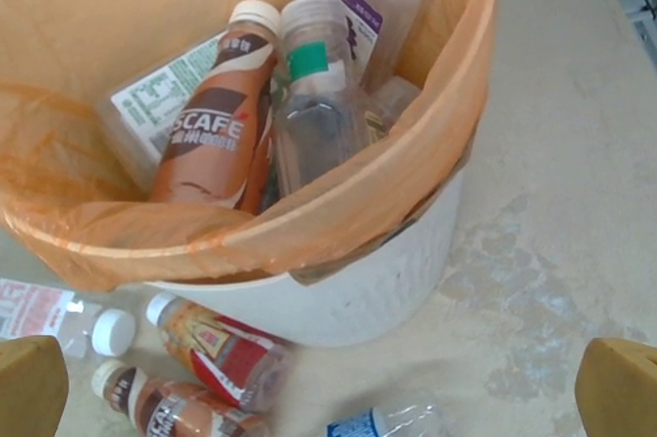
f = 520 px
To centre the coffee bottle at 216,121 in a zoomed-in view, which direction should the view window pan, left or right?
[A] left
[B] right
[A] left

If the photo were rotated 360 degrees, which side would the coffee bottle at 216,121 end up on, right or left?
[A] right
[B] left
[B] left

